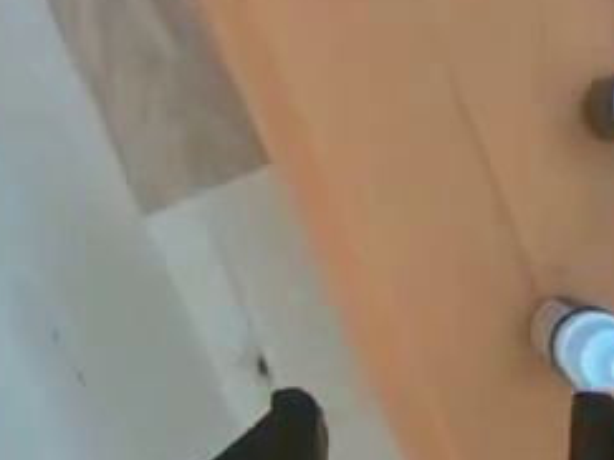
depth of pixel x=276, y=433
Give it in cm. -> Its depth is about 9.0 cm.
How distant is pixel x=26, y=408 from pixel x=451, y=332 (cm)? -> They're about 11.7 cm apart.
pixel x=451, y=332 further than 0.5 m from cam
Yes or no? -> no
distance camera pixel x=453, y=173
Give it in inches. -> Its depth is about 8.5 in.
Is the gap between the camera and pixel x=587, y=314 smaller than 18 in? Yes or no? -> yes
